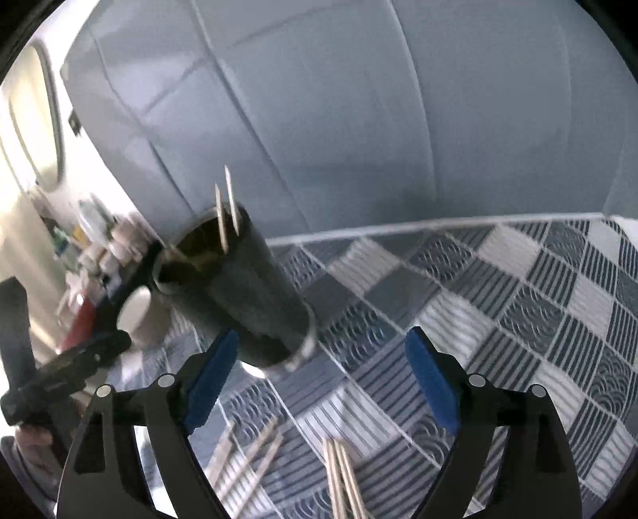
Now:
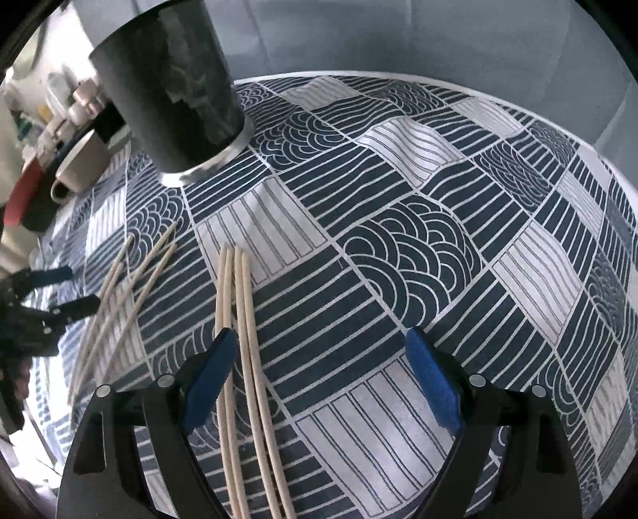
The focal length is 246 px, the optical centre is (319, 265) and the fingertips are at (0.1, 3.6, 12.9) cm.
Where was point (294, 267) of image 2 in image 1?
[378, 450]
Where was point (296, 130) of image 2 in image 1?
[356, 324]
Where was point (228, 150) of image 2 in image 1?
[302, 346]
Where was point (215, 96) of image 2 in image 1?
[287, 315]
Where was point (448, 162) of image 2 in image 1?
[480, 338]
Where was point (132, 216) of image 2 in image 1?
[227, 400]
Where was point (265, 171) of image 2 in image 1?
[344, 377]
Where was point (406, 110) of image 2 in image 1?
[443, 281]
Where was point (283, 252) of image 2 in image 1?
[369, 441]
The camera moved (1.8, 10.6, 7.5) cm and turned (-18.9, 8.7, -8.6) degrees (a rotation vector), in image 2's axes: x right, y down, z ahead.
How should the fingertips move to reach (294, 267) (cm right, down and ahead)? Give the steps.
In image 1: (378, 450)
Lens distortion: too large to triangulate
Estimated depth ≈ 14.5 cm
Right of the camera = (x - centre x) * depth / focal length = (294 - 319) * 14.5 / 246 = -1.5 cm
Down from the camera = (y - centre y) * depth / focal length = (267 - 265) * 14.5 / 246 = 0.1 cm
Offset = (right, down, depth) - fingertips = (-1.5, 0.1, 14.5) - (0.1, 3.6, 12.9) = (-1.6, -3.5, 1.6) cm
Would closing now pinch that exact spot? no
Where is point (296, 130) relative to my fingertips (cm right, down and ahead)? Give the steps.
In image 1: (356, 324)
Lens distortion: too large to triangulate
Estimated depth ≈ 20.8 cm
Right of the camera ≈ -2.1 cm
Down from the camera ≈ -12.9 cm
Offset = (right, down, depth) - fingertips = (-2.1, -12.9, 20.8) - (0.1, 3.6, 12.9) = (-2.2, -16.5, 7.9) cm
Would closing now pinch that exact spot? no
